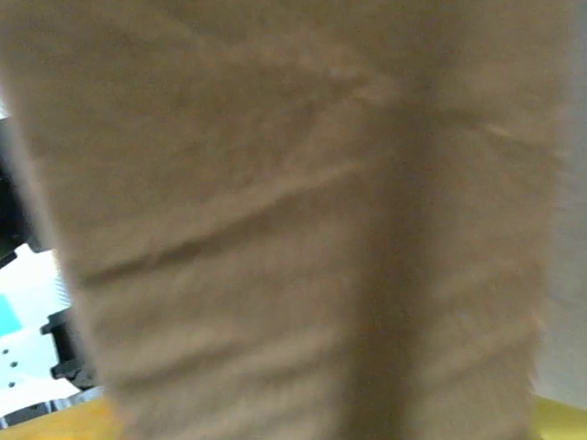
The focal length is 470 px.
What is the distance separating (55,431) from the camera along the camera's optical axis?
0.236 ft

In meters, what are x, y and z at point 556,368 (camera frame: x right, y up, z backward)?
(0.055, -0.031, -0.095)

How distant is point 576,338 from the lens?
8.8cm

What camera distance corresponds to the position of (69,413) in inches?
3.06

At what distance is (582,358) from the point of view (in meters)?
0.088

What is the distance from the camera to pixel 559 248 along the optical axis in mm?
86

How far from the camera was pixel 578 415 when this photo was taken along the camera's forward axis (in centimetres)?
7.2

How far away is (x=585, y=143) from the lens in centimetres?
7.6

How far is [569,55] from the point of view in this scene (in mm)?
74

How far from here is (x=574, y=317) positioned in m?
0.087
